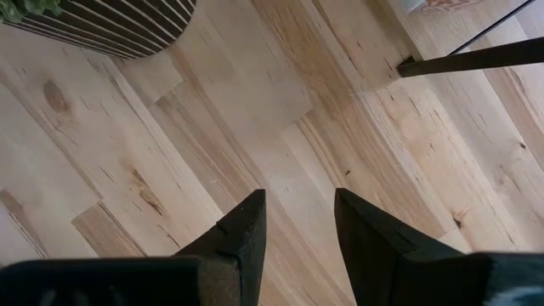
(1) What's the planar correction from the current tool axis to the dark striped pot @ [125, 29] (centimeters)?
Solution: Left: 11.1 cm, up: 6.9 cm.
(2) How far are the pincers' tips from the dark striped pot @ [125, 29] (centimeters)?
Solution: Approx. 16.6 cm.
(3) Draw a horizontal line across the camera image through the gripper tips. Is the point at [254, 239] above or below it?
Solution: Below.
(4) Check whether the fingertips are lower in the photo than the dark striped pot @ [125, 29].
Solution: Yes.
